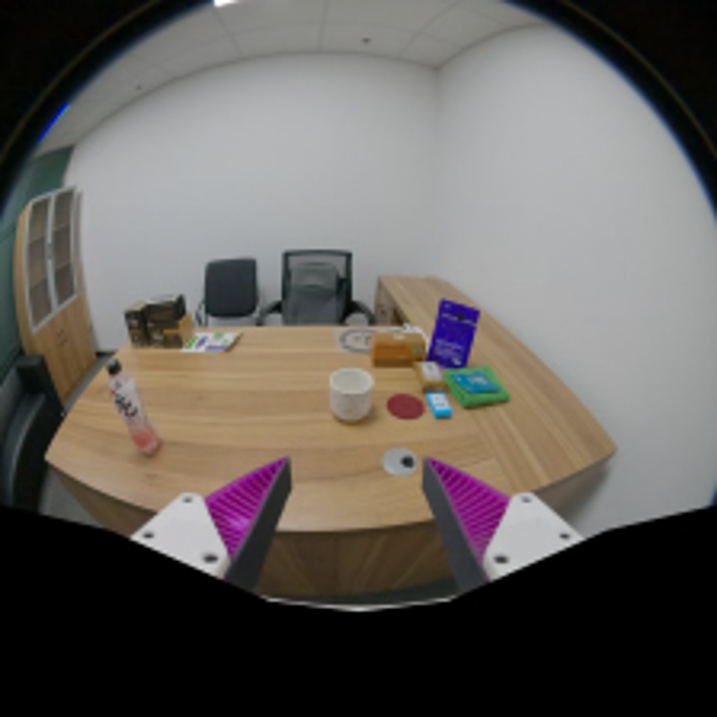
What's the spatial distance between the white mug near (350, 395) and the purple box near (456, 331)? 399 millimeters.
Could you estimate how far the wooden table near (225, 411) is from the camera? 585 millimeters.
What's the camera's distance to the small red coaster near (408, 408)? 644 millimeters.
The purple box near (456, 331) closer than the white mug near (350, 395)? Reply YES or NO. NO.
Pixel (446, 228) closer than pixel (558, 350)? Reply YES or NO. NO.
